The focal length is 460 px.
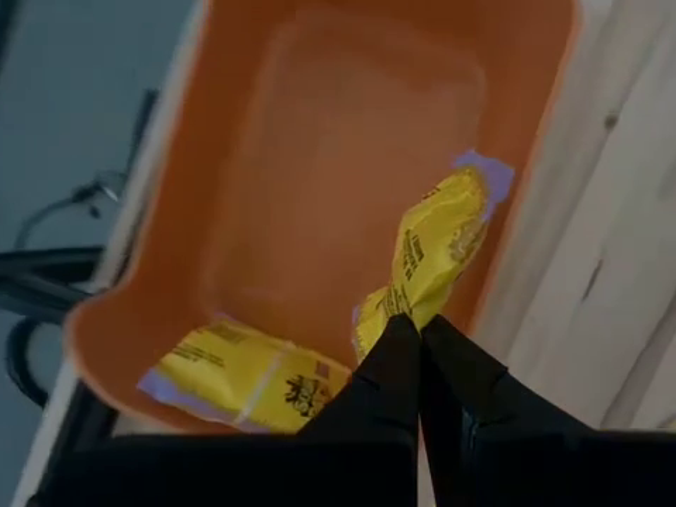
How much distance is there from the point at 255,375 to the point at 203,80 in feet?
0.42

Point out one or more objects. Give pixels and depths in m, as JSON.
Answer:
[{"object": "yellow candy packet", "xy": [437, 252], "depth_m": 0.099}]

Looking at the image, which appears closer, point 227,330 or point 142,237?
point 142,237

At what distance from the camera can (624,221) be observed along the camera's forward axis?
21.4 cm

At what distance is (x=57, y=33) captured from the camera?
119.4 cm

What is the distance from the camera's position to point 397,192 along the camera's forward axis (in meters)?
0.23

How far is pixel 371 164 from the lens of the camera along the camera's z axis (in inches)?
9.11

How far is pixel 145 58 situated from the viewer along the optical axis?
114.9 cm

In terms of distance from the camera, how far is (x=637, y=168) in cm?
21.1

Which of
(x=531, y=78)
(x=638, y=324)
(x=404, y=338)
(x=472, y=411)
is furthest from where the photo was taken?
(x=638, y=324)

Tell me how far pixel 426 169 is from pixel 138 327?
151mm

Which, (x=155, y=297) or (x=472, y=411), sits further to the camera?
(x=155, y=297)

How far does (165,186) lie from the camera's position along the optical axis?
0.20 metres

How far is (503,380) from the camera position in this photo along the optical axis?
0.228ft

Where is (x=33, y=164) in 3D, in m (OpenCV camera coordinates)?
(-0.784, -0.231, 1.218)

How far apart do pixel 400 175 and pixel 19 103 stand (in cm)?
135.3

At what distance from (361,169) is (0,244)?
1.35 m

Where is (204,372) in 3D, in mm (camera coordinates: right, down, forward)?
(-53, 48, 186)
